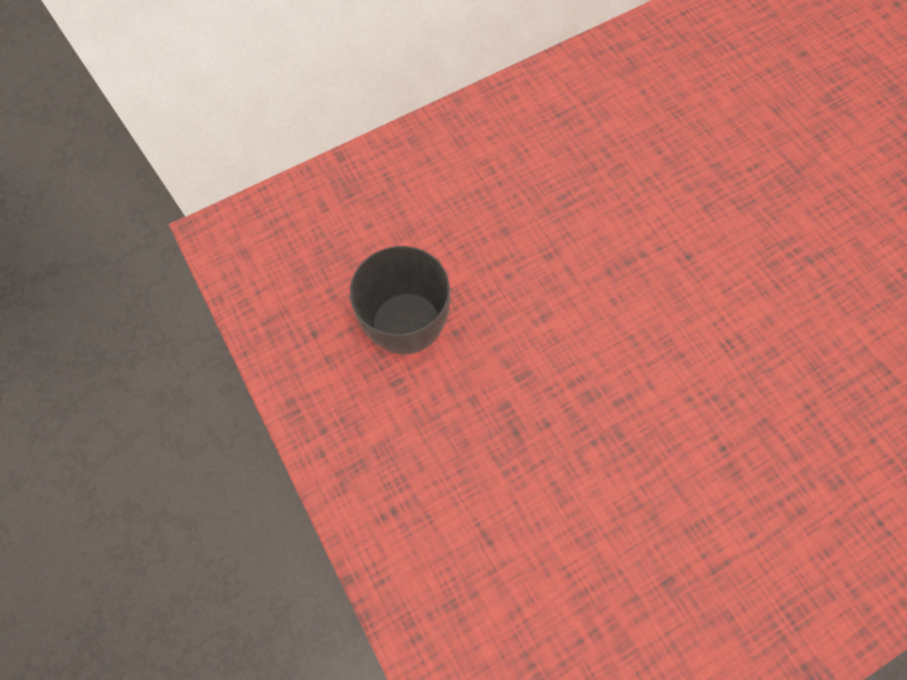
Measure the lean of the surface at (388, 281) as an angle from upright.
13°
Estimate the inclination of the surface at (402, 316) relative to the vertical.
90°
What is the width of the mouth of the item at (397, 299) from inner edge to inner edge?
9 centimeters
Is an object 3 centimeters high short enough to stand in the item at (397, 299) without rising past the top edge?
yes
